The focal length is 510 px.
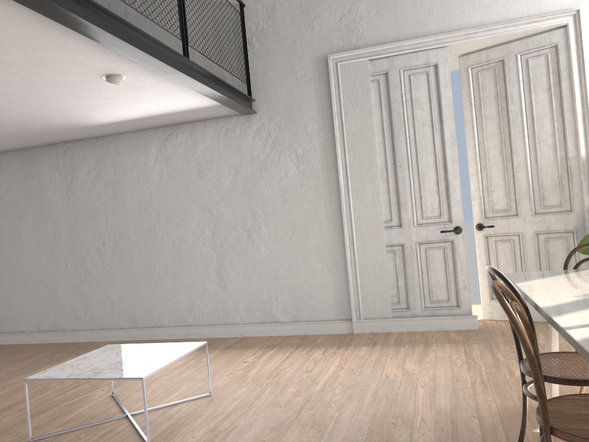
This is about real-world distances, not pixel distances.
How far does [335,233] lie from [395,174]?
874mm

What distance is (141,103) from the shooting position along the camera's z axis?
4.79m

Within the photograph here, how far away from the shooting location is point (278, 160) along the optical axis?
5554 mm

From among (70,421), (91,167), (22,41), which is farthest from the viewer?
(91,167)

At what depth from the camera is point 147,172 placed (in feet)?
19.7

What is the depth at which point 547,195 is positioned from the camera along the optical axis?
4.98 m

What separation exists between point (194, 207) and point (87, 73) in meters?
2.26

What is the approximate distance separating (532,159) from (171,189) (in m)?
3.89

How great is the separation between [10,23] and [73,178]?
363 centimetres

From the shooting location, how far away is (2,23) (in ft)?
9.36

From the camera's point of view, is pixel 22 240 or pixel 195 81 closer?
pixel 195 81

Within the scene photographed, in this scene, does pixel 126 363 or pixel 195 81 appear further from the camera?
pixel 195 81

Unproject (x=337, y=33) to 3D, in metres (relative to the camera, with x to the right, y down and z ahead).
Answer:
(0.45, -2.01, 5.34)

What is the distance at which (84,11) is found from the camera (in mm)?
2950

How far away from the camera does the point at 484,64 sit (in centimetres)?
527

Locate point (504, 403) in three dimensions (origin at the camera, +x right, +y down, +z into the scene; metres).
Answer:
(1.27, 1.08, 3.09)

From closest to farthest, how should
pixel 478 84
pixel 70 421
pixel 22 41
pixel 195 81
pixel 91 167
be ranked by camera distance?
pixel 22 41 < pixel 70 421 < pixel 195 81 < pixel 478 84 < pixel 91 167

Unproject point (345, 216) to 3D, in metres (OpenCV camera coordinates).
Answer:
(0.54, -0.09, 5.35)

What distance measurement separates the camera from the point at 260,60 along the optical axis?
558 cm

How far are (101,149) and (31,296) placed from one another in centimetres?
211

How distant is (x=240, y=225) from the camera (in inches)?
224

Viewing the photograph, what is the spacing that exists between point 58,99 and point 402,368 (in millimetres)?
3666

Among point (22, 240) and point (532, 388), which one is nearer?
point (532, 388)
